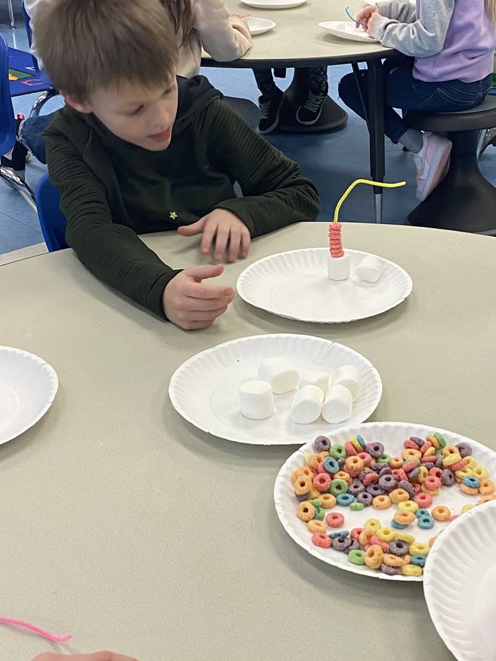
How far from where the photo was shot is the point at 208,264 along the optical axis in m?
1.28

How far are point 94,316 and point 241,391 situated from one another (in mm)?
291

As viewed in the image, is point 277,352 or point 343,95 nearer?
point 277,352

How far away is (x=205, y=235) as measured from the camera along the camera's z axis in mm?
1300

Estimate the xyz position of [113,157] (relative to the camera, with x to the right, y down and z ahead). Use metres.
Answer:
(-0.22, -0.28, 1.49)

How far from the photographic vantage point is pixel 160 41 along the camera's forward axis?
1344 millimetres

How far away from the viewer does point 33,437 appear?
3.00 ft

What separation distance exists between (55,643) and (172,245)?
0.75 meters

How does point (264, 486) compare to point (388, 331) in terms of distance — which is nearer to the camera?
point (264, 486)

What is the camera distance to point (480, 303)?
1121mm

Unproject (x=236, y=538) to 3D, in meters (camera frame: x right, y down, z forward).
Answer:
(-0.01, 0.18, 0.76)

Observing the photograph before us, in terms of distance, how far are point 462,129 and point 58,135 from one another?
61.3 inches

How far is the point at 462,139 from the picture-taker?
9.42 ft

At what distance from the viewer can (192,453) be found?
877 millimetres

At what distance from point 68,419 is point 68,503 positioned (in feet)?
0.45

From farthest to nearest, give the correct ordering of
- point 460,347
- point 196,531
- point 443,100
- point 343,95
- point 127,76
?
1. point 343,95
2. point 443,100
3. point 127,76
4. point 460,347
5. point 196,531

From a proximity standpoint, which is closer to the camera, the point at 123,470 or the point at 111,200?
the point at 123,470

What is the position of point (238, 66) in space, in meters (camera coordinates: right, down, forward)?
(-0.02, -0.71, 2.46)

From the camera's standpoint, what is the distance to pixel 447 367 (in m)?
1.00

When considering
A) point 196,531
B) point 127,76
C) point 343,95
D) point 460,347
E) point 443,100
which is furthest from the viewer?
point 343,95

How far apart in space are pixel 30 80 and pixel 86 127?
5.62 ft

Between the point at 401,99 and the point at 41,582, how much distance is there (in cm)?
232

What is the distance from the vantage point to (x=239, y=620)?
68 cm
